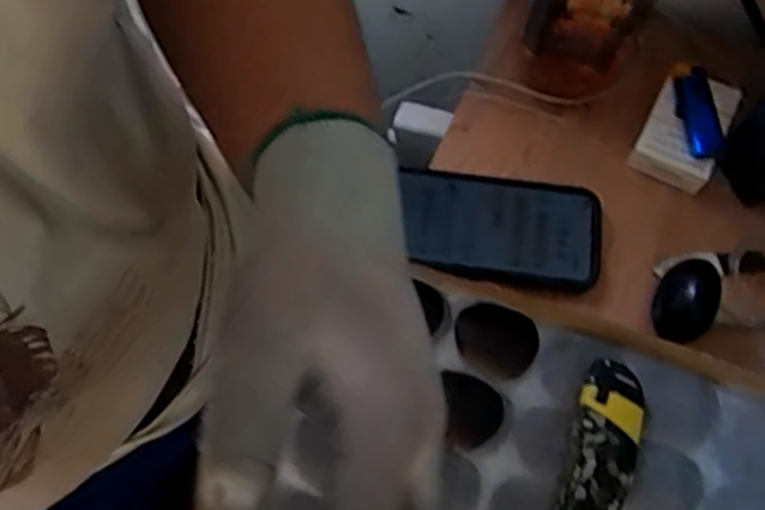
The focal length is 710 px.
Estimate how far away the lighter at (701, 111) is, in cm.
53.6
